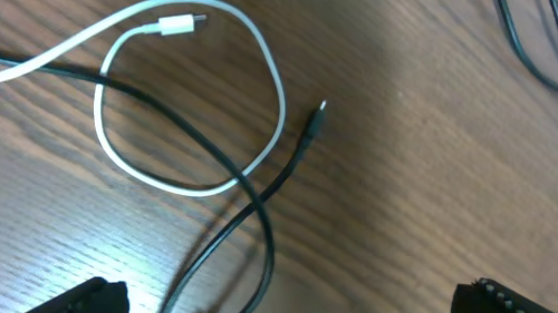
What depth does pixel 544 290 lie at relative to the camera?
27.7cm

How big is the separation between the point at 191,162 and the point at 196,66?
0.05 m

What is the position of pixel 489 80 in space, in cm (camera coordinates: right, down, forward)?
(15.2, -5.5, 25.7)

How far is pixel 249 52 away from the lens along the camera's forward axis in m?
0.21

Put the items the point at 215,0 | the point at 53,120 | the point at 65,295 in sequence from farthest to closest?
the point at 215,0 > the point at 53,120 > the point at 65,295

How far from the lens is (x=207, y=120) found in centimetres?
20.1

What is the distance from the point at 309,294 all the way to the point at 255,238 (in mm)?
51

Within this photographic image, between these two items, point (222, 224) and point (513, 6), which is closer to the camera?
point (222, 224)

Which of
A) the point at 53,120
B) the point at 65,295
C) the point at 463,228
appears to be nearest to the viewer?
the point at 65,295

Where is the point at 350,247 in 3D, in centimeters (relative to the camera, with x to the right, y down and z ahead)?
(4.6, 5.8, 22.7)

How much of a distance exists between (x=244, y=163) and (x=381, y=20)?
0.414ft

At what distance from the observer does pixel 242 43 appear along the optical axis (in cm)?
20.6

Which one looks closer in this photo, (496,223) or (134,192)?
(134,192)

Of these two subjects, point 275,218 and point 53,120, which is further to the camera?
point 275,218

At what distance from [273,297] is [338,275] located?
0.04m

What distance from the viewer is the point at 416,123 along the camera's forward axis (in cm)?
24.0

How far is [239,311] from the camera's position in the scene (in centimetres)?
20.7

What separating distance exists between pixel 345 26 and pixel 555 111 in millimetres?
190

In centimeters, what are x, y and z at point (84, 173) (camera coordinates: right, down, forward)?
(-9.7, 0.9, 18.4)

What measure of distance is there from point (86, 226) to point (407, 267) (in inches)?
7.75

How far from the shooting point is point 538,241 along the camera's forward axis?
0.27 meters

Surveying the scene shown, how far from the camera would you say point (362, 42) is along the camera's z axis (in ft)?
0.75

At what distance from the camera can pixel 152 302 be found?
194 millimetres
